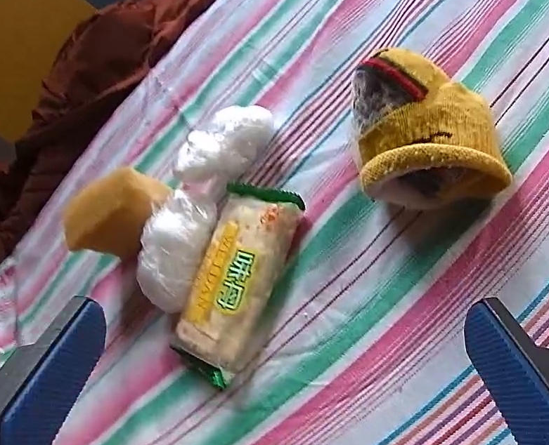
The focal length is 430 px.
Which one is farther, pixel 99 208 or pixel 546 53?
pixel 99 208

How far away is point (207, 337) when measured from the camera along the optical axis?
8.81 inches

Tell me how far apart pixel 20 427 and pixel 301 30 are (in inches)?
11.79

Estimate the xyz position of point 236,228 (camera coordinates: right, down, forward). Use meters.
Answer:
(-0.021, 0.003, 0.241)

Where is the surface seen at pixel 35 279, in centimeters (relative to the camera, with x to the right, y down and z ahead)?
(-25.7, 6.8, 41.5)

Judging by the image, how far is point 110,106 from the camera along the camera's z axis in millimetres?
475

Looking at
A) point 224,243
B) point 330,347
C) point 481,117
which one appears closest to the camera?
point 481,117

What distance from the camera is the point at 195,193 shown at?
0.850 feet

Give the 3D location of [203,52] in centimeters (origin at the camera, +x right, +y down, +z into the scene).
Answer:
(-6.4, -15.0, 36.2)

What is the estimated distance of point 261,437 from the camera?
0.669 feet

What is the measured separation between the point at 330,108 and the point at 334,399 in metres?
0.17

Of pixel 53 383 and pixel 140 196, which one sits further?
pixel 140 196

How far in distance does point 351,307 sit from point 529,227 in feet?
0.29

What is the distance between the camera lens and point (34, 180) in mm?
533

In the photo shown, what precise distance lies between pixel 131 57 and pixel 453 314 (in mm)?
482

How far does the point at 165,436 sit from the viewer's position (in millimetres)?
241

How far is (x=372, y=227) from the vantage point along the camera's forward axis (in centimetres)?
21.0

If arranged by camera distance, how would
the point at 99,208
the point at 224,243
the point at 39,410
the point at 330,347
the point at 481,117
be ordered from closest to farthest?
the point at 39,410
the point at 481,117
the point at 330,347
the point at 224,243
the point at 99,208

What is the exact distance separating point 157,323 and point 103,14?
42.1 centimetres

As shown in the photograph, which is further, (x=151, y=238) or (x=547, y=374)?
(x=151, y=238)

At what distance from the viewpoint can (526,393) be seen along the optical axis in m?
0.08

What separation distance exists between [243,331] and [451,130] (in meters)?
0.14

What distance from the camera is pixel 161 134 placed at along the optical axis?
354mm
